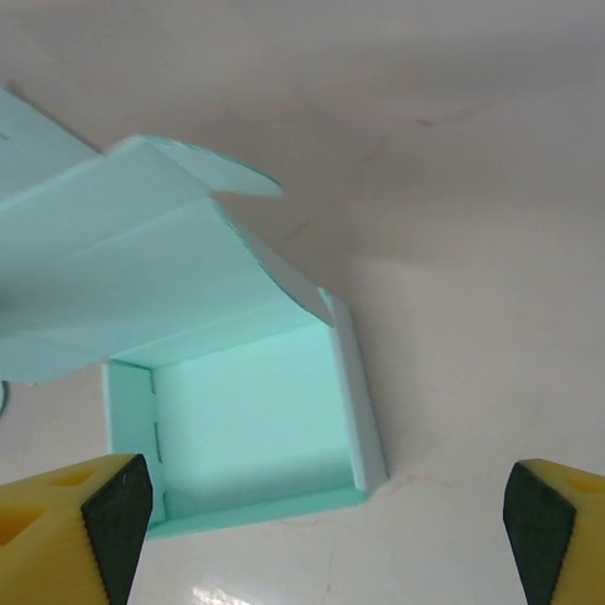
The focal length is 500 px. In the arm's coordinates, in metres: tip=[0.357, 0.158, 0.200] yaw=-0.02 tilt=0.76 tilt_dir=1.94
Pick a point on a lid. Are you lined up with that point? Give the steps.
Lid: at (110, 277)
Spot straight below the gripper: (444, 440)
Offset right in the image ≈ -0.123 m
Offset up in the image ≈ 0.069 m
Image right, in the arm's axes = (cos(yaw), sin(yaw)) = (cos(-0.02), sin(-0.02)) = (1.000, -0.020)
Image up, in the arm's axes = (-sin(yaw), cos(yaw)) = (0.020, 1.000)
Move = offset right * image right + offset up * image up = -0.123 * (1.000, -0.020) + 0.069 * (0.020, 1.000) = (-0.122, 0.071) m
Target = tip + move = (0.357, 0.158) + (-0.122, 0.071) = (0.235, 0.229) m
Distance to move = sqrt((-0.122)^2 + 0.071^2) = 0.141 m
Lined up (within 0.02 m)? 0.141 >= 0.02, so no
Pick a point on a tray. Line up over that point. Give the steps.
Tray: at (248, 422)
Spot straight below the gripper: (444, 440)
Offset right in the image ≈ -0.117 m
Offset up in the image ≈ 0.008 m
Image right, in the arm's axes = (cos(yaw), sin(yaw)) = (cos(-0.02), sin(-0.02)) = (1.000, -0.020)
Image up, in the arm's axes = (-sin(yaw), cos(yaw)) = (0.020, 1.000)
Move = offset right * image right + offset up * image up = -0.117 * (1.000, -0.020) + 0.008 * (0.020, 1.000) = (-0.117, 0.010) m
Target = tip + move = (0.357, 0.158) + (-0.117, 0.010) = (0.240, 0.168) m
Distance to move = sqrt((-0.117)^2 + 0.010^2) = 0.117 m
Lined up already (within 0.02 m)? 0.117 >= 0.02, so no
